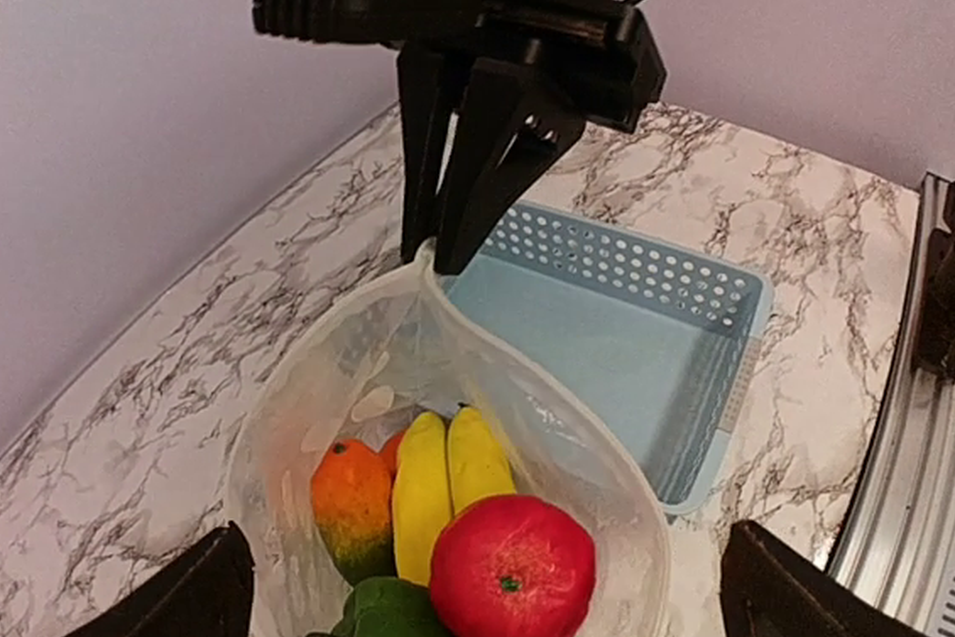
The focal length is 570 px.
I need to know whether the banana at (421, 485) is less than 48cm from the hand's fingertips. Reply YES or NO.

YES.

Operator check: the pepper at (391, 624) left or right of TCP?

Left.

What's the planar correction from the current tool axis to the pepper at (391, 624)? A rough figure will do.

0.04m left; 0.14m down.

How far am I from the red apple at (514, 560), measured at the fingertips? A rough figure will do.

0.12m.

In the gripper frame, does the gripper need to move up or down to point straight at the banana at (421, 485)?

Down.

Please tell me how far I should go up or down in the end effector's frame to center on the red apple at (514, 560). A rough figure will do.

0.10m down.

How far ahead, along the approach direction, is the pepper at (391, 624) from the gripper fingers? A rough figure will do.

0.07m.

